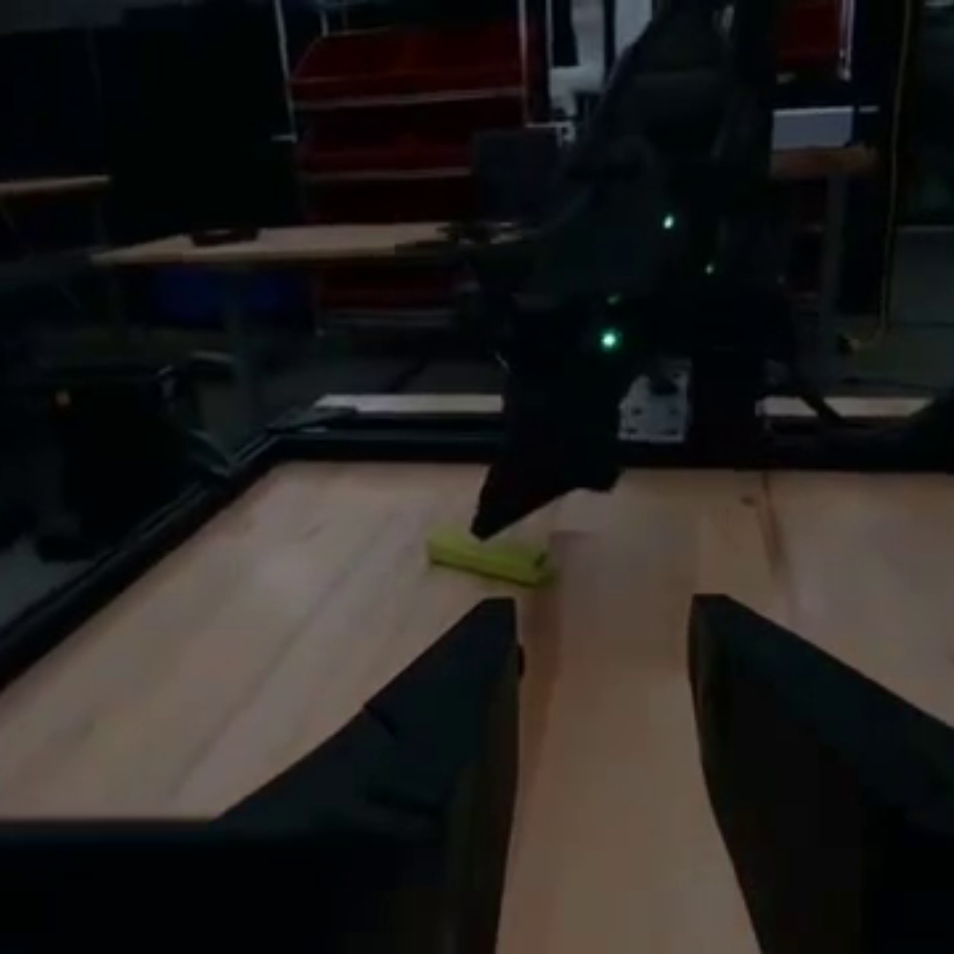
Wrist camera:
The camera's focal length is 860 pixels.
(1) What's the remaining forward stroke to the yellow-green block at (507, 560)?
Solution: 36.4 cm.
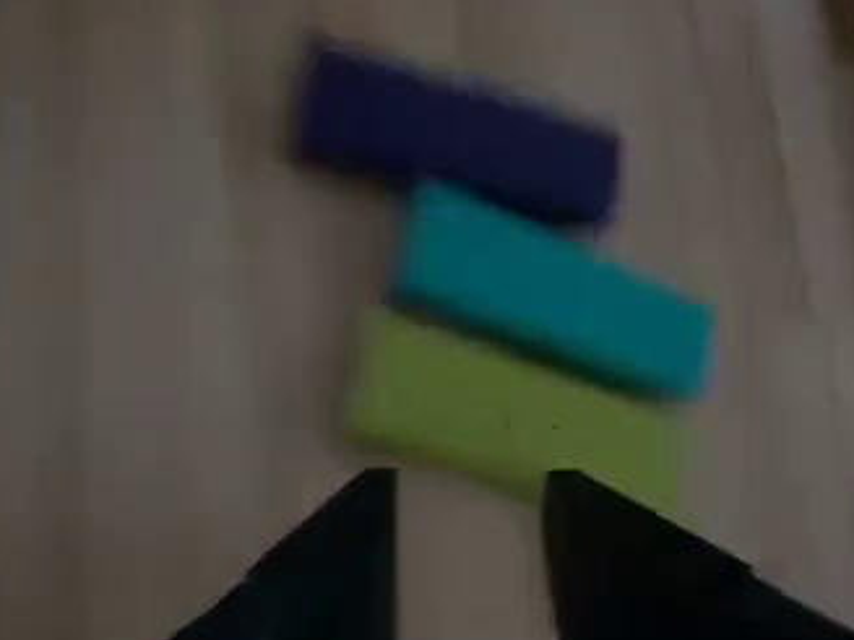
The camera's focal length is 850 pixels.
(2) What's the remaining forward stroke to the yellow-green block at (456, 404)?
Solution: 6.1 cm.
